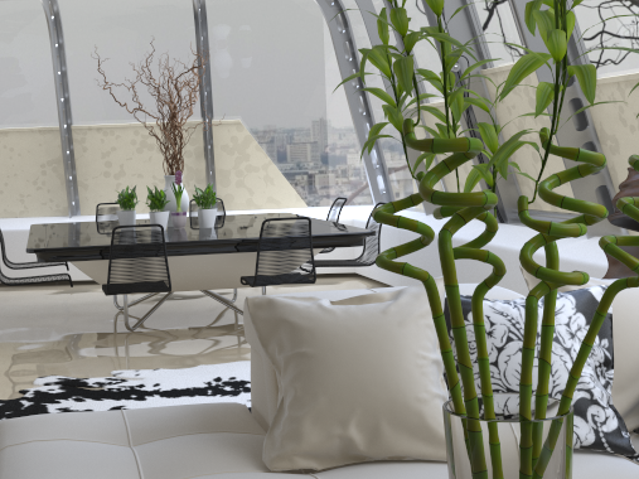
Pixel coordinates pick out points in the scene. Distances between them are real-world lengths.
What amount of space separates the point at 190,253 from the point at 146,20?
15.0 feet

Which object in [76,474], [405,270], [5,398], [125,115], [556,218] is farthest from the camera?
[125,115]

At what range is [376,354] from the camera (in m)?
3.19

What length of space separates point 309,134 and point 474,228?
3.51 meters

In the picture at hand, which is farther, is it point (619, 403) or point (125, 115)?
point (125, 115)

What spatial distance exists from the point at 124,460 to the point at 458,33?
6014mm

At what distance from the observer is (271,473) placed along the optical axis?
3.11 m

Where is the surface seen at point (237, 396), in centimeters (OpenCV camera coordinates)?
(-46, 87, 623)

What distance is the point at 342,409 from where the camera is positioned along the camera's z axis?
314 cm

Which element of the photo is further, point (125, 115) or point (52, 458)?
point (125, 115)

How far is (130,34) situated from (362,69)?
410 inches

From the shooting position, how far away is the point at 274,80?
11869 mm

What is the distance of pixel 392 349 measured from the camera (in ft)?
10.5

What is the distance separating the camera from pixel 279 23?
11.6m

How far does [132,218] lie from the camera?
922cm

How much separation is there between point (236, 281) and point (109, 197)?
4.15 meters

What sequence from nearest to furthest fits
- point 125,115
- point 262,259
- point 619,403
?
1. point 619,403
2. point 262,259
3. point 125,115

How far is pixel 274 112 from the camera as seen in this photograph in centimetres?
1200

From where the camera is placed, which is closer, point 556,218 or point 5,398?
point 5,398

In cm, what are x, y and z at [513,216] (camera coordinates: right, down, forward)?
(149, -19, 883)

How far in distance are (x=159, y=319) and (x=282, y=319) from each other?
608cm

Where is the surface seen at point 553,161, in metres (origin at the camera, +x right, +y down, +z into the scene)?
(1.65, -0.55, 8.05)

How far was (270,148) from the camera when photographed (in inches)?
478
